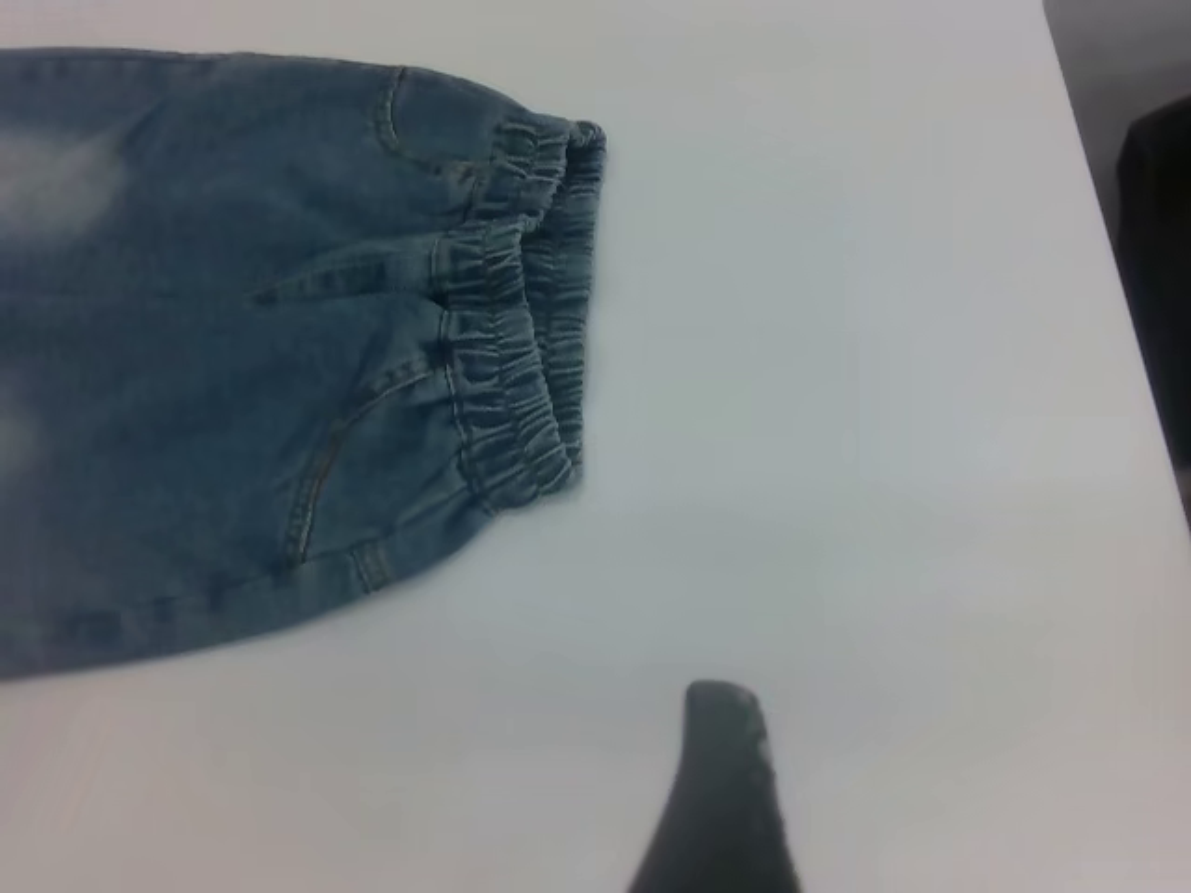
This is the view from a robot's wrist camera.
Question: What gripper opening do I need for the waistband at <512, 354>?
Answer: Approximately 6.6 centimetres

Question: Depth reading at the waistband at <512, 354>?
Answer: Approximately 51.0 centimetres

